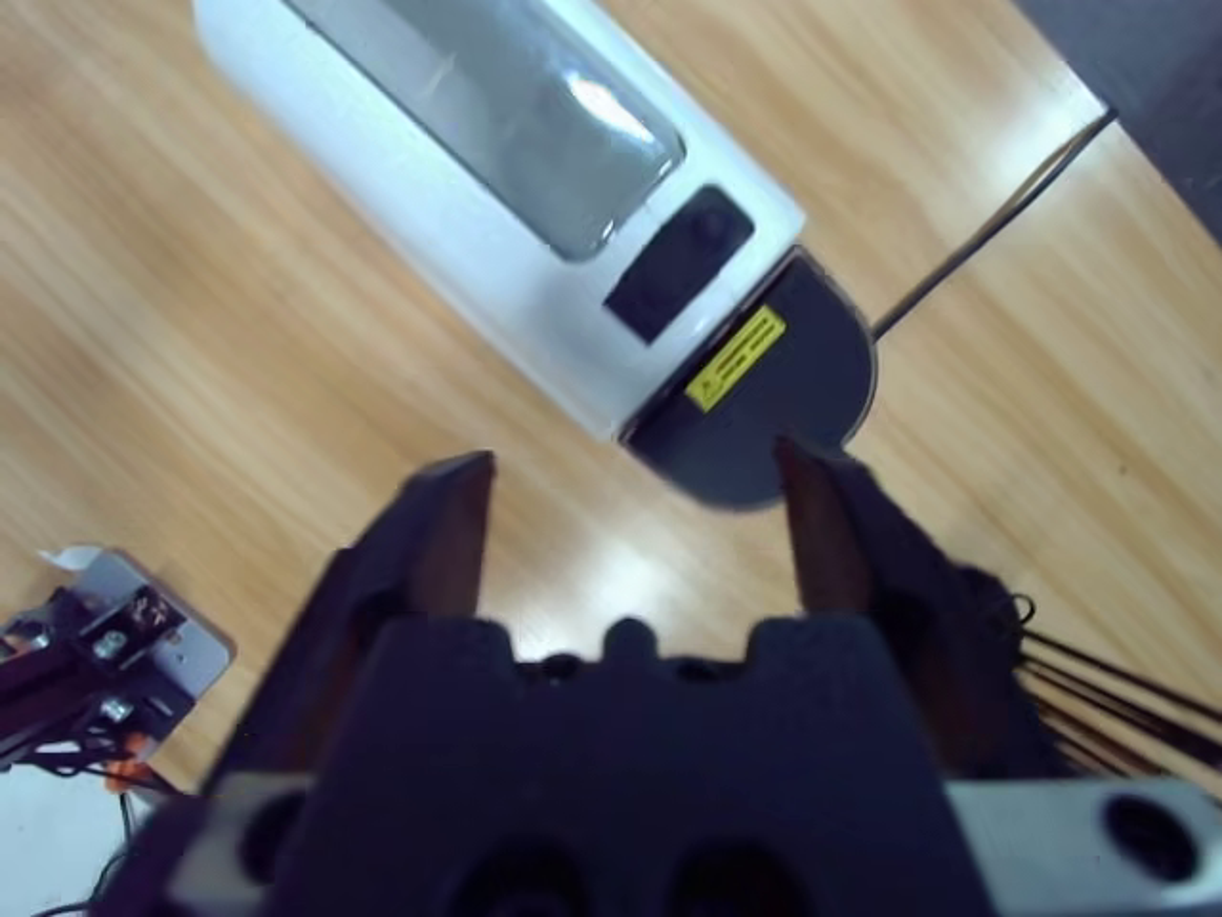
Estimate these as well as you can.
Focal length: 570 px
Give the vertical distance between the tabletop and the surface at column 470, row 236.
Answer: 205 mm.
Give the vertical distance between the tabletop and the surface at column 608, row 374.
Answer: 203 mm.
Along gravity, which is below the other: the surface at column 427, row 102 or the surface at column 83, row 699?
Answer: The surface at column 83, row 699.
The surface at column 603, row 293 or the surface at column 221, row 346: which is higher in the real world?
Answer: The surface at column 603, row 293.
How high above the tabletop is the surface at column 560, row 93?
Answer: 214 mm.
